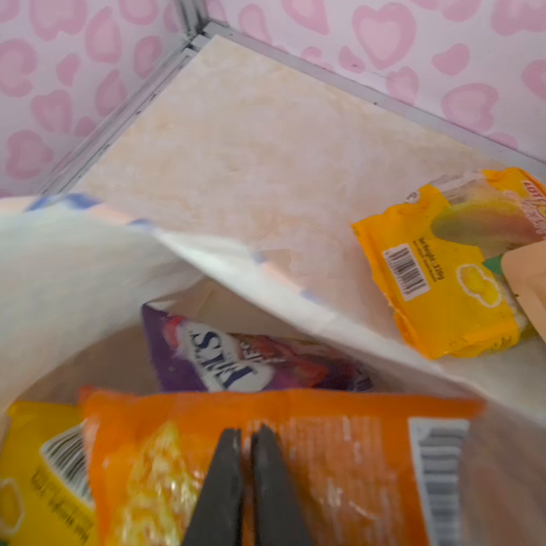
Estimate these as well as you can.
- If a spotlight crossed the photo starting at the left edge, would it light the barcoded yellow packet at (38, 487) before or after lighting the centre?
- Before
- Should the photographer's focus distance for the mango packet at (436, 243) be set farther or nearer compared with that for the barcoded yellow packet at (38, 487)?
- Farther
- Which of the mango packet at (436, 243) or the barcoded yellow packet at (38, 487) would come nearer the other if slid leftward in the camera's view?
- The mango packet
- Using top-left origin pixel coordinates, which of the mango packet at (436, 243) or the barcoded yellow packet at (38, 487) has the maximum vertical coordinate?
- The barcoded yellow packet
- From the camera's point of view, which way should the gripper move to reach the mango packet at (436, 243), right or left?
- Right
